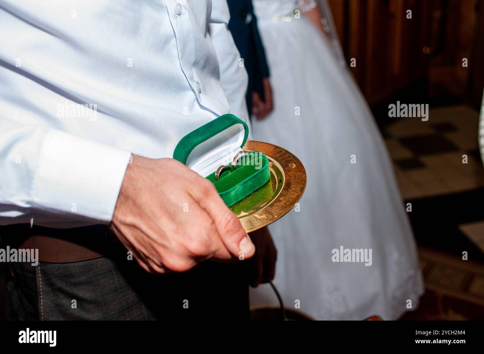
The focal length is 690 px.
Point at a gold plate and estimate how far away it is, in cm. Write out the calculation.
Position in the image: (273, 189)
Endpoints: (252, 231), (288, 151)
Span in pixels = sqrt((288 - 252)^2 + (231 - 151)^2) = 88 px
Physical span: about 9.6 cm
Distance = focal length * physical span / span in pixels = 690 * 9.6 / 88 = 75.3 cm
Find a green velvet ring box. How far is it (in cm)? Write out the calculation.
Position in the image: (222, 153)
Endpoints: (193, 130), (259, 187)
Span in pixels = sqrt((259 - 193)^2 + (187 - 130)^2) = 87 px
Physical span: about 9.9 cm
Distance = focal length * physical span / span in pixels = 690 * 9.9 / 87 = 78.5 cm
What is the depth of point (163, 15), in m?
0.826
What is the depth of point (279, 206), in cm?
72.5
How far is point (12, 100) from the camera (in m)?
0.770
